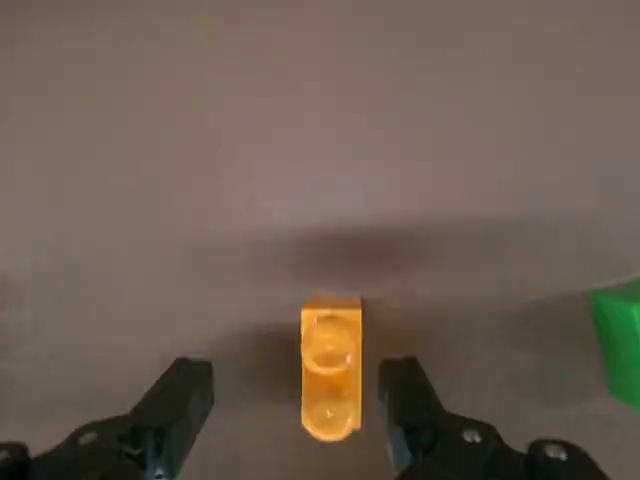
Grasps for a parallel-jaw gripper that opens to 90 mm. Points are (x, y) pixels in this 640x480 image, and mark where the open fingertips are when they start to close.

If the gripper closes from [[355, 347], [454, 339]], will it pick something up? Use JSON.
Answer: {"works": false, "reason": "finger_hits_object"}

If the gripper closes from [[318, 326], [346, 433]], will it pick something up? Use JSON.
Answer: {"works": false, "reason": "finger_hits_object"}

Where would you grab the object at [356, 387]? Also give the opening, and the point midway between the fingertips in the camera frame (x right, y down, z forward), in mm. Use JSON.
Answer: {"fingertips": [[285, 357], [381, 359]], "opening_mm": 51, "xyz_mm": [5, 61, 207]}

